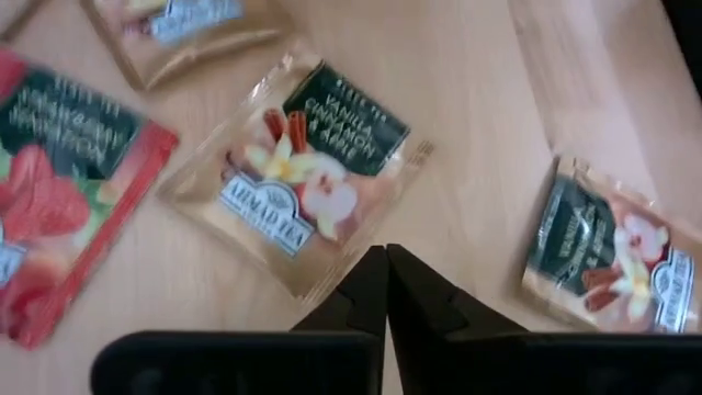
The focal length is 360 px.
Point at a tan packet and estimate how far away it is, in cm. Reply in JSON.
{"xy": [291, 182], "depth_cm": 12.8}
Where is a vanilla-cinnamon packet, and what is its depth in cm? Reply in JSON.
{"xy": [612, 273], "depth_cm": 13.7}
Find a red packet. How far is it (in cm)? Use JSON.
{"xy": [86, 151], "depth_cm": 11.9}
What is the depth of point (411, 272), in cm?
8.7
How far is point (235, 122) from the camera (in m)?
0.13
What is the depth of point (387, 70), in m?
0.15
